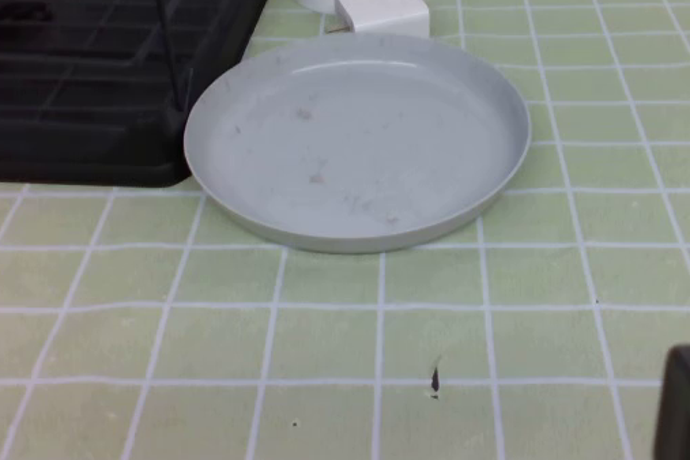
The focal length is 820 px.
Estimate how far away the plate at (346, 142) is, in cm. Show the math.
Actual size ~ 18.9 cm
Edge pixels: (185, 143), (528, 143)
Apparent size = 528 - 185 = 343 px
Depth = focal length * actual size / apparent size = 820 * 18.9 / 343 = 45.2 cm
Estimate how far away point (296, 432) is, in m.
0.33
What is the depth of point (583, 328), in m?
0.37
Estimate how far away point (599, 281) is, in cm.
39.5
